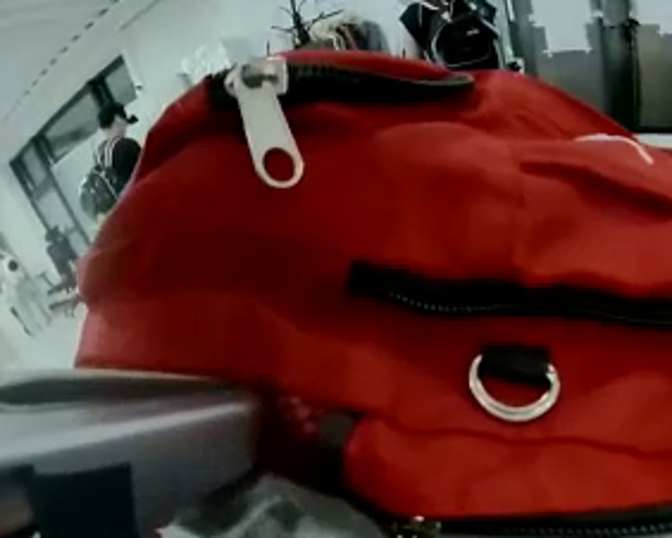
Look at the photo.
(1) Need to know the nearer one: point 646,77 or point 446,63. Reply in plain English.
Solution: Between point 646,77 and point 446,63, the one more in the foreground is point 446,63.
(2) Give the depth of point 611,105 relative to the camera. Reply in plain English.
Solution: The range from the camera to point 611,105 is 2.47 m.
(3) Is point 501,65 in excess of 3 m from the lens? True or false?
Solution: False.
